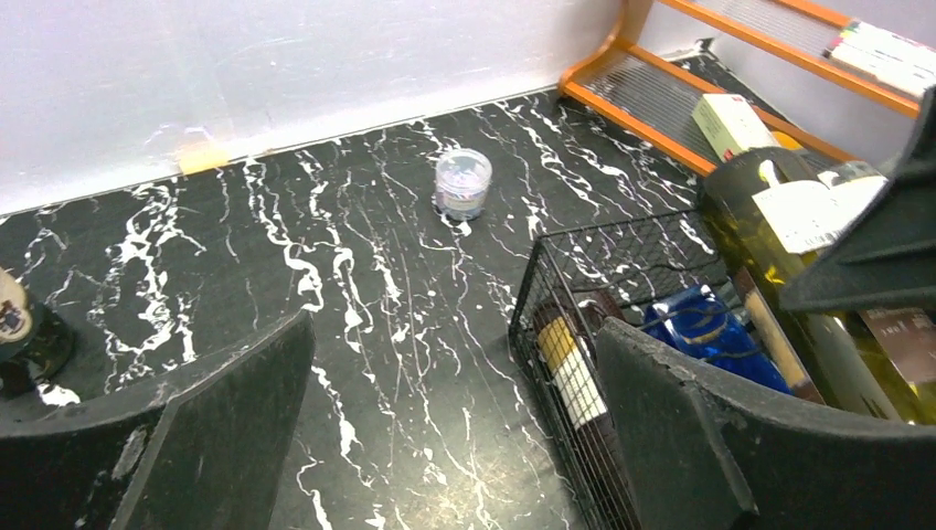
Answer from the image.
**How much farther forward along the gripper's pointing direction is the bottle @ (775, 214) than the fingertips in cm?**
approximately 12.1 cm

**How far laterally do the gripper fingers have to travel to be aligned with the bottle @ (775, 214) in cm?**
18.8 cm to the right

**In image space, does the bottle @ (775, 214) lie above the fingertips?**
yes

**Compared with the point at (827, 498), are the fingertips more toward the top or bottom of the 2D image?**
top

